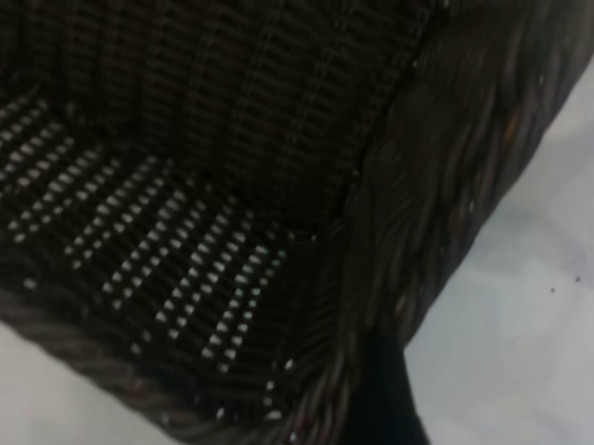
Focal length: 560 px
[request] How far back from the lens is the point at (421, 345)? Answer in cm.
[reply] I'd estimate 24.9 centimetres.
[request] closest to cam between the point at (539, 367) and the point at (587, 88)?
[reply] the point at (587, 88)
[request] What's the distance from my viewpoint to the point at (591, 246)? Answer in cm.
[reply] It's roughly 21.2 centimetres from the lens.
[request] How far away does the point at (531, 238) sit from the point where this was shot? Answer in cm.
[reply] 21.9 centimetres.
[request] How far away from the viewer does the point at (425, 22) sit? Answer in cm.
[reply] The point at (425, 22) sits about 20.4 centimetres away.
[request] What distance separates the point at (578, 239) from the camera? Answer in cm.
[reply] It's roughly 21.3 centimetres from the lens.
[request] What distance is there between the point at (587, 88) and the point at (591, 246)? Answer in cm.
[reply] Roughly 5.8 centimetres in a straight line.
